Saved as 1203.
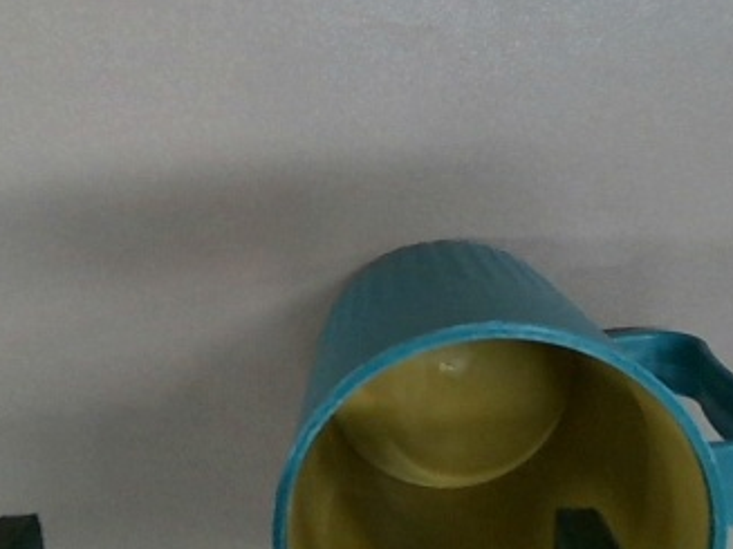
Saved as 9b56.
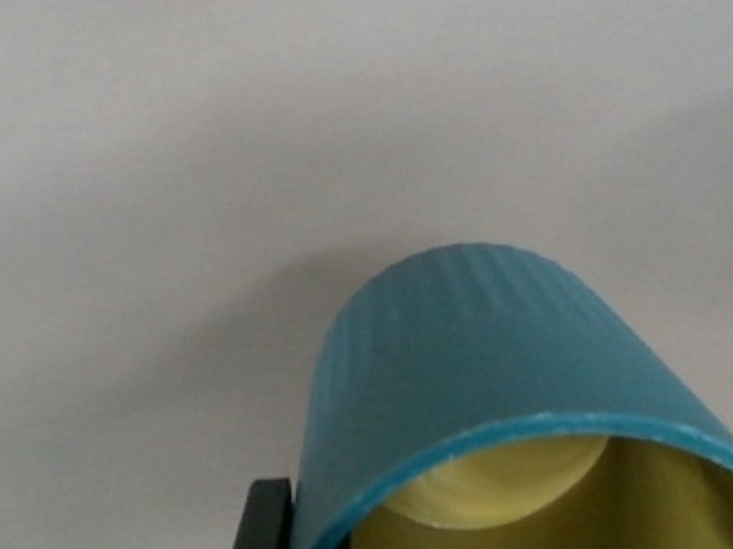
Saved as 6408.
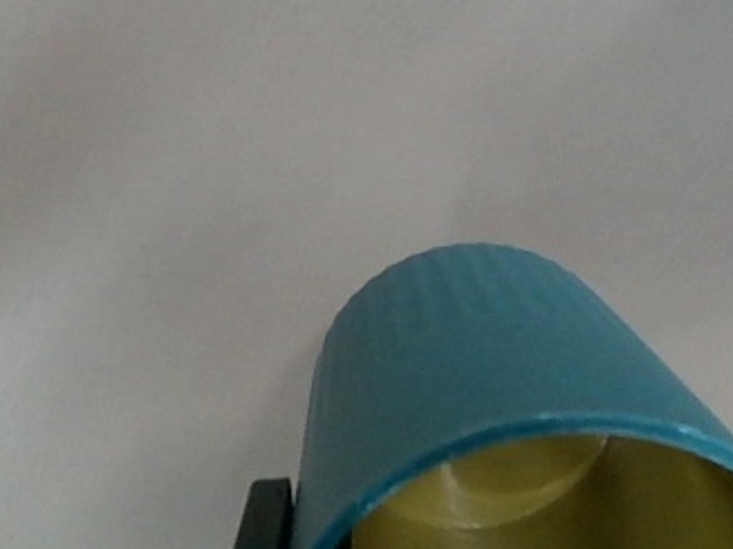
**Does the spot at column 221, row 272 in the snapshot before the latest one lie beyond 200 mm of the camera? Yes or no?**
yes

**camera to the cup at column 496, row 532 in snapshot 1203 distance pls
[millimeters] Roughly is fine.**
231

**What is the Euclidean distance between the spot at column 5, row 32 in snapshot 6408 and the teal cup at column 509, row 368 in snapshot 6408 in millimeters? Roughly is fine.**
205

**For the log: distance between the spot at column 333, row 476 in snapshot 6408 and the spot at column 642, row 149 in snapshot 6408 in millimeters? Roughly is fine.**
177

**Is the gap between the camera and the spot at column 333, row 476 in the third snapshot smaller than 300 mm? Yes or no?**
yes

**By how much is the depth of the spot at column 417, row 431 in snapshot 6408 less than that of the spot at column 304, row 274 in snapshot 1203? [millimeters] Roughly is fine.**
120

